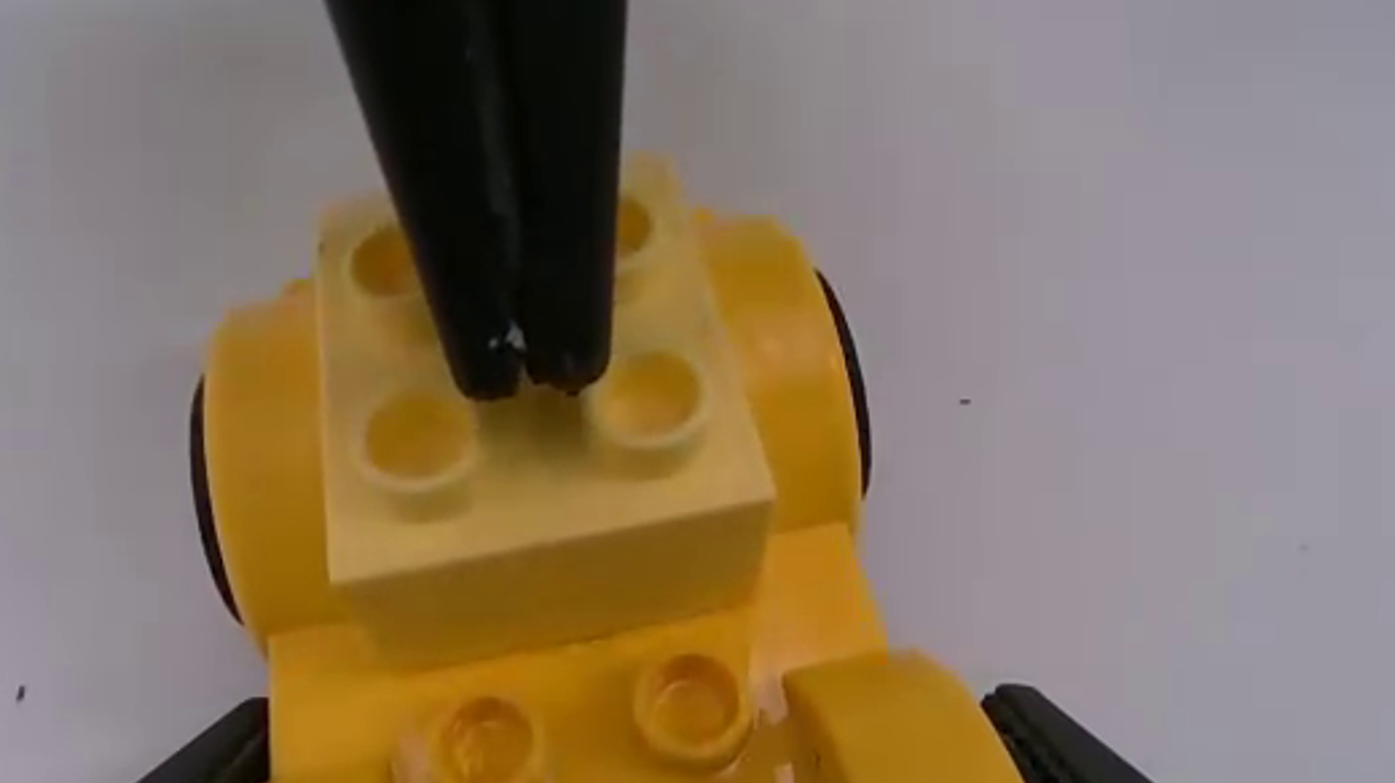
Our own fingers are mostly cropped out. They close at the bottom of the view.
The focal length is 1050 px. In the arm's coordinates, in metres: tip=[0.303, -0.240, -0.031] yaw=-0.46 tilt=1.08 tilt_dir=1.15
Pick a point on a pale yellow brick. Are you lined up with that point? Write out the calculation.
Pale yellow brick: at (556, 575)
Where the gripper would land if lowered straight down: (637, 754)
Error right in the image ≈ -0.004 m
Error up in the image ≈ 0.007 m
Image right, in the arm's axes = (cos(yaw), sin(yaw)) = (cos(-0.46), sin(-0.46)) = (0.896, -0.444)
Image up, in the arm's axes = (-sin(yaw), cos(yaw)) = (0.444, 0.896)
Move = error right × image right + error up × image up = -0.004 × (0.896, -0.444) + 0.007 × (0.444, 0.896) = (0.000, 0.008) m
New position = tip + move = (0.303, -0.240) + (0.000, 0.008) = (0.303, -0.232) m
Length of the move = √(0.000² + 0.008²) = 0.008 m
Lined up (within 0.02 m)? 0.008 < 0.02, so yes
